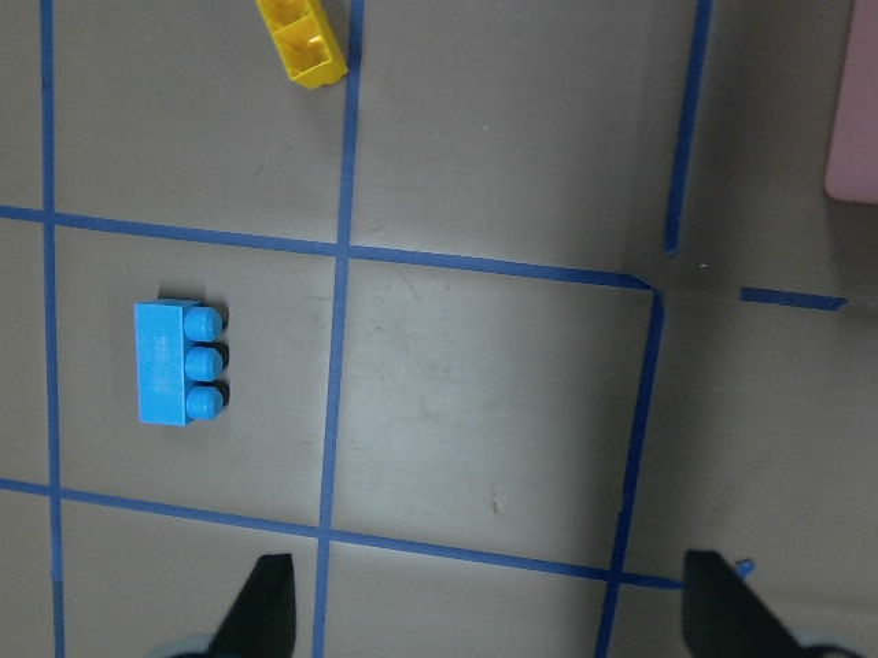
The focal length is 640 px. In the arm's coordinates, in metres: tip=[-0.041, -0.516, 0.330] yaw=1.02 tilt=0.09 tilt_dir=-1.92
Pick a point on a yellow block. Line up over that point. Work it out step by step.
Yellow block: at (299, 30)
Where the gripper would land: (500, 349)
Gap right in the image ≈ -0.130 m
Gap up in the image ≈ 0.221 m
Image right, in the arm's axes = (cos(yaw), sin(yaw)) = (cos(1.02), sin(1.02)) = (0.523, 0.852)
Image up, in the arm's axes = (-sin(yaw), cos(yaw)) = (-0.852, 0.523)
Move = gap right × image right + gap up × image up = -0.130 × (0.523, 0.852) + 0.221 × (-0.852, 0.523) = (-0.256, 0.005) m
Target = tip + move = (-0.041, -0.516) + (-0.256, 0.005) = (-0.297, -0.511) m
Length of the move = √((-0.256)² + 0.005²) = 0.256 m
Lined up before the move (within 0.02 m)? 0.256 ≥ 0.02, so no
